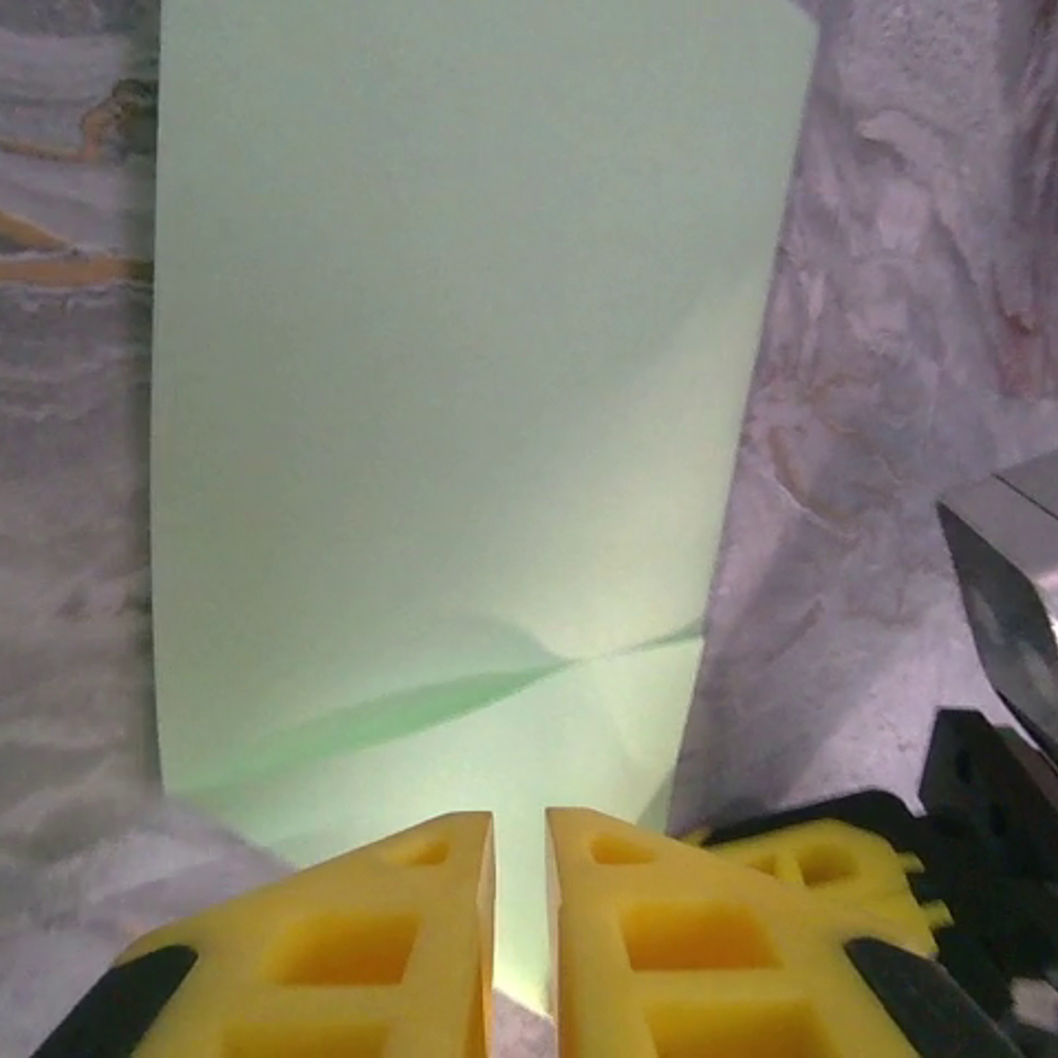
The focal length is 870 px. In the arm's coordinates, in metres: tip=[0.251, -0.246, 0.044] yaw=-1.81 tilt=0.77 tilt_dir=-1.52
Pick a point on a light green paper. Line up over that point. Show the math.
Light green paper: at (470, 230)
Where the gripper would land: (355, 752)
Error right in the image ~ 0.019 m
Error up in the image ~ 0.066 m
Image right, in the arm's axes = (cos(yaw), sin(yaw)) = (cos(-1.81), sin(-1.81)) = (-0.237, -0.972)
Image up, in the arm's axes = (-sin(yaw), cos(yaw)) = (0.972, -0.237)
Move = error right * image right + error up * image up = 0.019 * (-0.237, -0.972) + 0.066 * (0.972, -0.237) = (0.060, -0.034) m
Goal = tip + move = (0.251, -0.246) + (0.060, -0.034) = (0.311, -0.280) m
Length of the move = sqrt(0.060**2 + (-0.034)**2) = 0.069 m
Lined up to begin with (within 0.02 m)? 0.069 >= 0.02, so no
